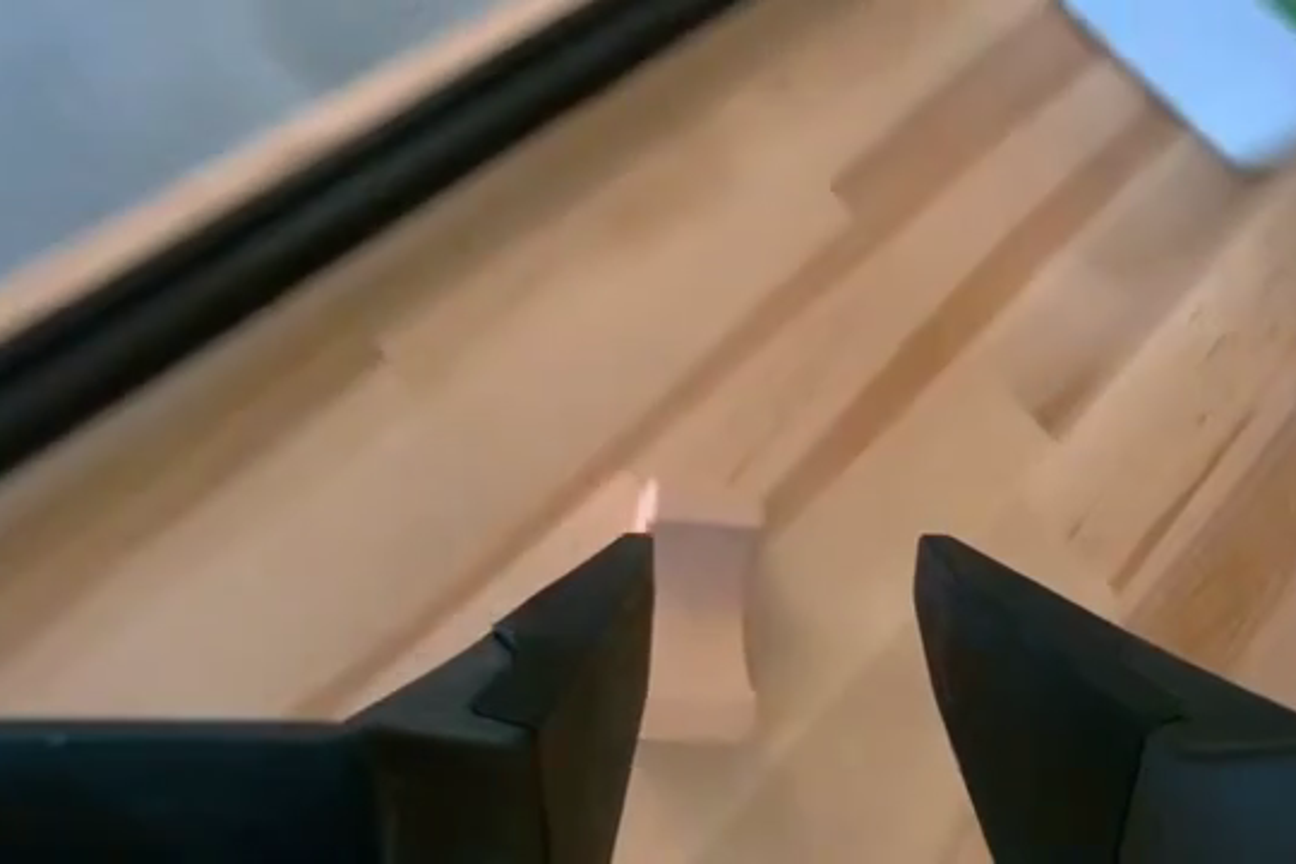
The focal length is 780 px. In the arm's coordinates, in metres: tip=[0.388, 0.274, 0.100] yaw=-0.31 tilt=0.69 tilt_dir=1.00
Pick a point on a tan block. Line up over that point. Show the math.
Tan block: at (702, 603)
Where the gripper would land: (685, 628)
Offset right in the picture ≈ 0.004 m
Offset up in the picture ≈ 0.007 m
Picture right, in the arm's axes = (cos(yaw), sin(yaw)) = (cos(-0.31), sin(-0.31)) = (0.952, -0.305)
Picture up, in the arm's axes = (-sin(yaw), cos(yaw)) = (0.305, 0.952)
Move = offset right × picture right + offset up × picture up = 0.004 × (0.952, -0.305) + 0.007 × (0.305, 0.952) = (0.006, 0.005) m
New position = tip + move = (0.388, 0.274) + (0.006, 0.005) = (0.394, 0.279) m
Distance to move = √(0.006² + 0.005²) = 0.008 m
Lined up to begin with (within 0.02 m)? 0.008 < 0.02, so yes
